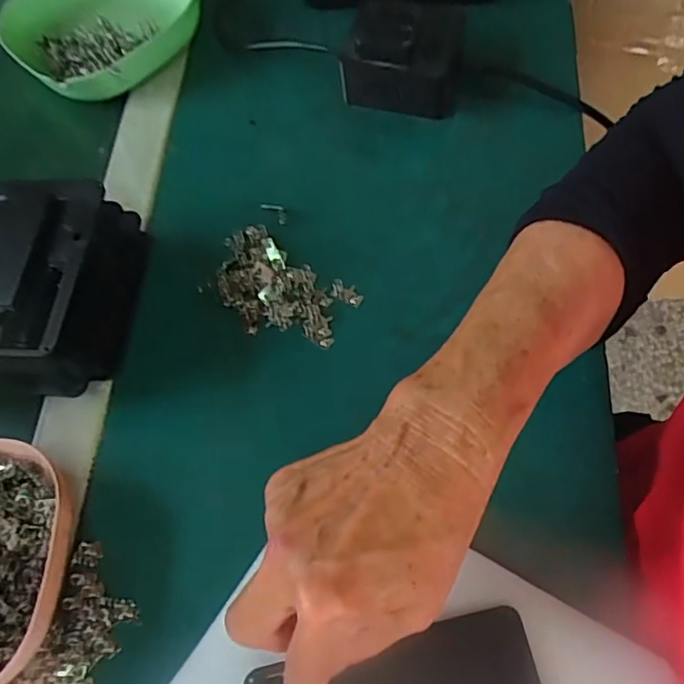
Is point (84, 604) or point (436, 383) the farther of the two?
point (84, 604)

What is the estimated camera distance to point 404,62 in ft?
1.46

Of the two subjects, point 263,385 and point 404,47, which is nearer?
point 263,385

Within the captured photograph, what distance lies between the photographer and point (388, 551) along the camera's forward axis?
194mm

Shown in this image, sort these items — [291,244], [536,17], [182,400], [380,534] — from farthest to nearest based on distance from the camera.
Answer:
[536,17] > [291,244] > [182,400] > [380,534]

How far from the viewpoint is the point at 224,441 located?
341 mm

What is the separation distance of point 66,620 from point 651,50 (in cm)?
90.8

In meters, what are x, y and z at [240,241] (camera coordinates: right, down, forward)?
(-0.064, -0.060, 0.414)

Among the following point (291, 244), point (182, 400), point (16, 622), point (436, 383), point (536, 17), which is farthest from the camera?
point (536, 17)

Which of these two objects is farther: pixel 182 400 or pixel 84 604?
pixel 182 400

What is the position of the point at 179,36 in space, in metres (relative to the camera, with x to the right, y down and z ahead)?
(-0.114, -0.214, 0.497)

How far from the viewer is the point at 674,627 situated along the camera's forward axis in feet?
0.78

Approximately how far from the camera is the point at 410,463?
21.2cm

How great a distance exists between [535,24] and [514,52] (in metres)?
0.04

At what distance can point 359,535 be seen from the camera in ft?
0.64

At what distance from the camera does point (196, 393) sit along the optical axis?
36.0 cm

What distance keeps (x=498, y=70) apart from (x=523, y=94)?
0.03 m

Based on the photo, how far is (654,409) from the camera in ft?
3.49

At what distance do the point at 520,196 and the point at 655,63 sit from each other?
55.9 cm

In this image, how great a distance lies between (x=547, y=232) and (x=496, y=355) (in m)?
0.07

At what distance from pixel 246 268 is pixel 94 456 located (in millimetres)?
150

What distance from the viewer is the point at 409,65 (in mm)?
443

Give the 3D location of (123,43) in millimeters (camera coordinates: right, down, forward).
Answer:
(-162, -218, 523)
